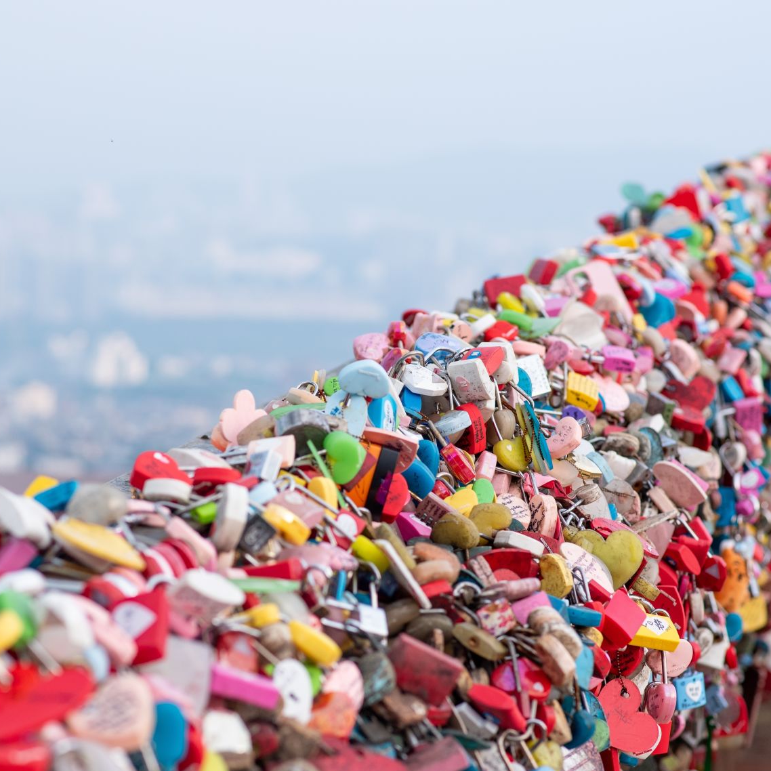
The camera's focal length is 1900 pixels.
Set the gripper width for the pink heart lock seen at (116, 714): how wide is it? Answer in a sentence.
For the pink heart lock seen at (116, 714), the width is 3.8 cm.

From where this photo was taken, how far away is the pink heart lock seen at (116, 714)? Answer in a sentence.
The pink heart lock seen at (116, 714) is at a depth of 81.3 cm.

